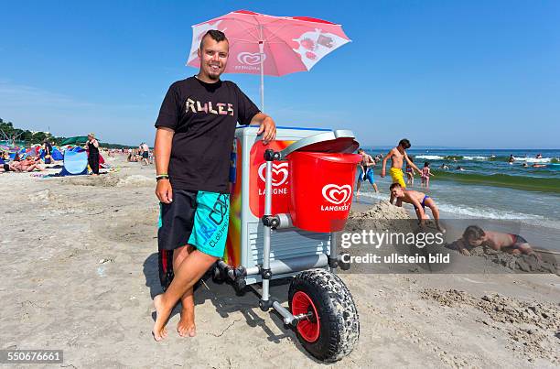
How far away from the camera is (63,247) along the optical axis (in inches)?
158

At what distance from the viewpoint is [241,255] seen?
91.3 inches

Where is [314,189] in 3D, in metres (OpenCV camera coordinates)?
(0.20, 0.03, 1.78)

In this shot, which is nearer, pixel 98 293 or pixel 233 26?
pixel 98 293

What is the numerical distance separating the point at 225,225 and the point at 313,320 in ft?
2.84

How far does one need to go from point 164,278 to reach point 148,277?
2.27 feet

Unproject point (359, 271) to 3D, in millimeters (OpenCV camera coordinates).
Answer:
(921, 1012, 3617)

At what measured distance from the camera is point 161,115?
6.63 ft

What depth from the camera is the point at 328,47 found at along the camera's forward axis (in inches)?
195

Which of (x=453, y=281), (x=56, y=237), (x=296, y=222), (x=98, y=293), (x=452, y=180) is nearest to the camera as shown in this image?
(x=296, y=222)

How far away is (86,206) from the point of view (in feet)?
21.8

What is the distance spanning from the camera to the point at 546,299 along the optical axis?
308 cm

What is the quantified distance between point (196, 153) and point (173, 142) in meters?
0.18

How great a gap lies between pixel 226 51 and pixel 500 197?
13369mm

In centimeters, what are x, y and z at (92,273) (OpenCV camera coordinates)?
(-199, 94, 330)

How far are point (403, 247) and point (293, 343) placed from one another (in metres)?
3.04

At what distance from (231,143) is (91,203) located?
244 inches

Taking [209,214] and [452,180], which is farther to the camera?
[452,180]

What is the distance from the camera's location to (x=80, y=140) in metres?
30.2

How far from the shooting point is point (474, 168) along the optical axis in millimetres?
29234

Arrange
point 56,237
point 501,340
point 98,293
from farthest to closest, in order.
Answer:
point 56,237
point 98,293
point 501,340

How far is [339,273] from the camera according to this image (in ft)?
11.5
